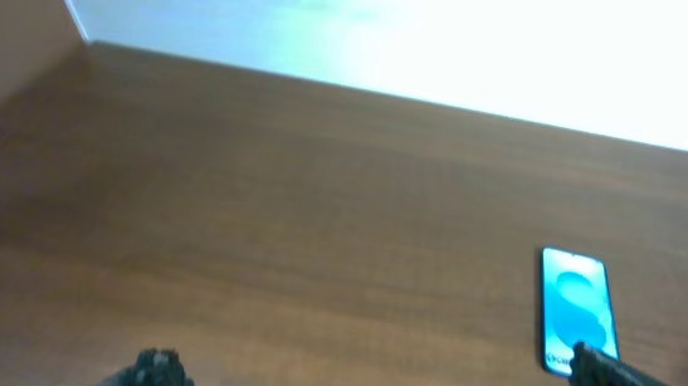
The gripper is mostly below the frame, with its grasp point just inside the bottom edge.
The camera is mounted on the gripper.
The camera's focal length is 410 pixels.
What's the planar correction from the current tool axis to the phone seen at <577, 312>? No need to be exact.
21 cm to the right, 20 cm down
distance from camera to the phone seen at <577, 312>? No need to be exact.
43 cm
